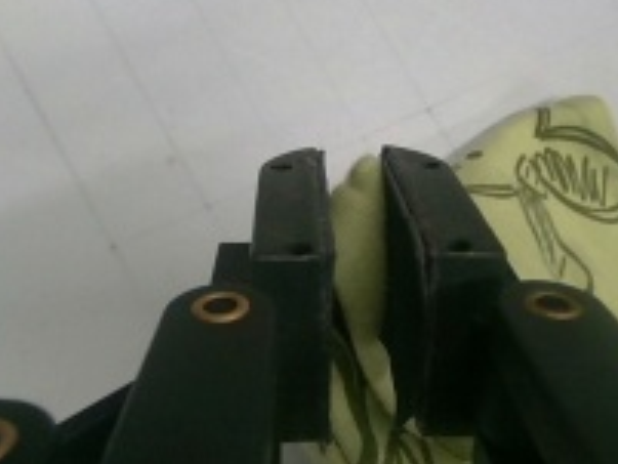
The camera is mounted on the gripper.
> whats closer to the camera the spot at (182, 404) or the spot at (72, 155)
the spot at (182, 404)
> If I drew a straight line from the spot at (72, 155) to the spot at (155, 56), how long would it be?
approx. 42 millimetres
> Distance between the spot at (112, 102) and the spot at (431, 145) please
approx. 107 millimetres
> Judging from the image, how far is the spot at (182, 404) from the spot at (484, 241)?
approx. 46 millimetres
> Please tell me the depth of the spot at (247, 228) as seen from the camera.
approx. 201 millimetres
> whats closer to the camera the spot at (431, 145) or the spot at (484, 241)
the spot at (484, 241)
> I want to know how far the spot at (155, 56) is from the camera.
approx. 208 millimetres
